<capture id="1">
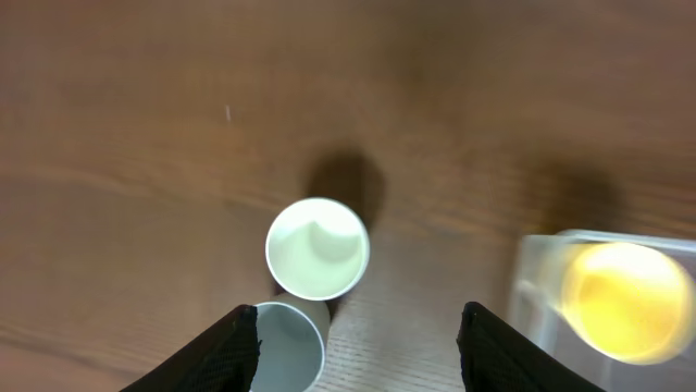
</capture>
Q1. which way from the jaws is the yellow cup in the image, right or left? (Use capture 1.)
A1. right

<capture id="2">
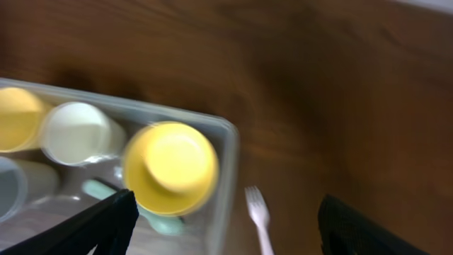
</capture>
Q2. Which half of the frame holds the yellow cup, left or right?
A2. left

